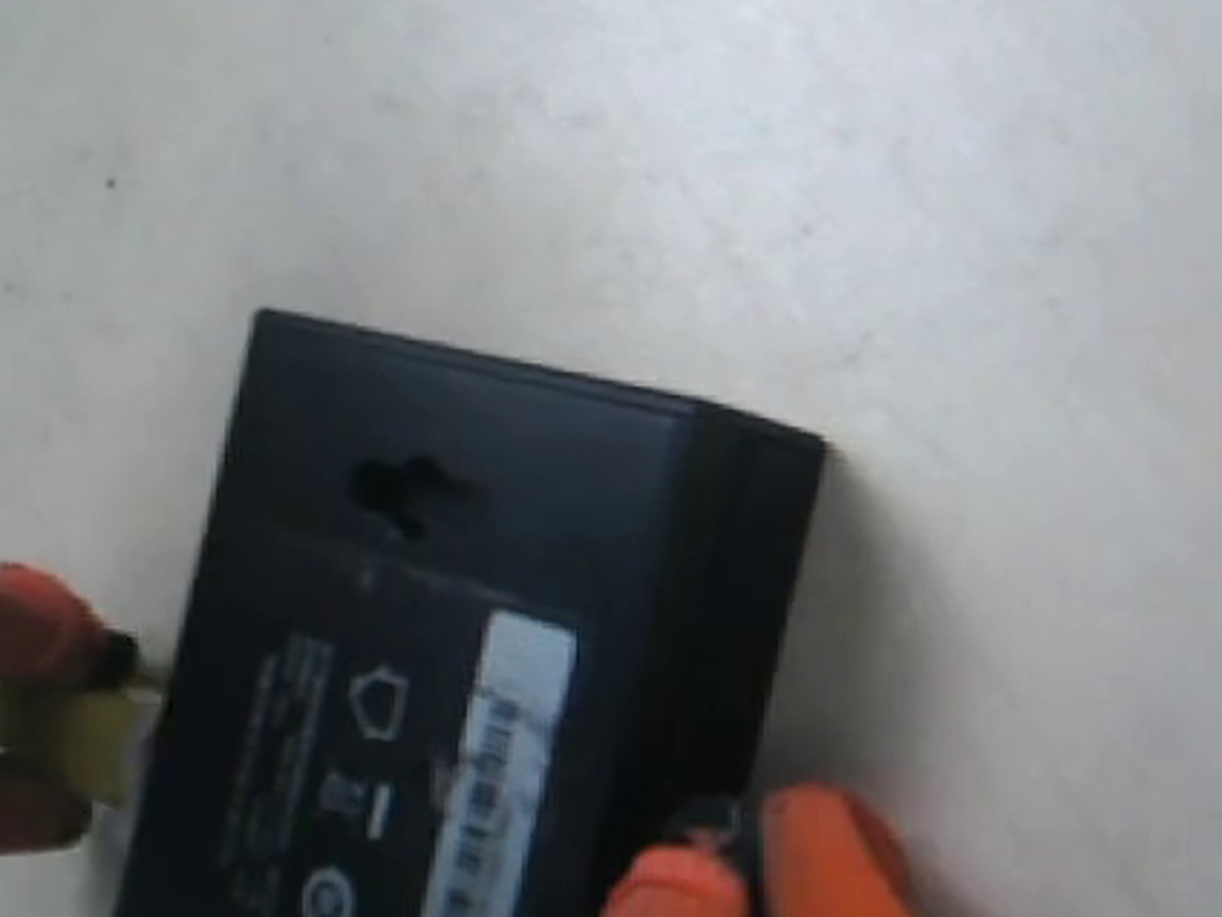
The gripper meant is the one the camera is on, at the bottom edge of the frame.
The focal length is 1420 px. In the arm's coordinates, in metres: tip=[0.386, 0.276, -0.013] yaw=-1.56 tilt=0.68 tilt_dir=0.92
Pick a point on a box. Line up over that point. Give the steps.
Box: pixel (399, 751)
Where the gripper would land: (800, 883)
Error right in the image: about -0.023 m
Error up in the image: about 0.012 m
Image right, in the arm's axes = (cos(yaw), sin(yaw)) = (cos(-1.56), sin(-1.56)) = (0.011, -1.000)
Image up, in the arm's axes = (-sin(yaw), cos(yaw)) = (1.000, 0.011)
Move = error right * image right + error up * image up = -0.023 * (0.011, -1.000) + 0.012 * (1.000, 0.011) = (0.012, 0.023) m
Goal = tip + move = (0.386, 0.276) + (0.012, 0.023) = (0.398, 0.299) m
Length of the move = sqrt(0.012^2 + 0.023^2) = 0.026 m
Lined up to begin with (within 0.02 m)? 0.026 >= 0.02, so no
